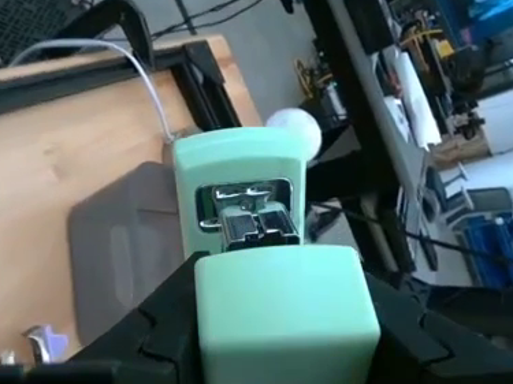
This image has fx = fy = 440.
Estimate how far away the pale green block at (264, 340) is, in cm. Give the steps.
Actual size ≈ 2.8 cm
Endpoints: (200, 343), (379, 336)
Apparent size = sqrt((379 - 200)^2 + (343 - 336)^2) = 179 px
Distance from the camera = focal length * actual size / apparent size = 440 * 2.8 / 179 = 6.9 cm
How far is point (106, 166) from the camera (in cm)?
39.9
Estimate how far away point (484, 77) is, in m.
3.57
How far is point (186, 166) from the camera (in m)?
0.11
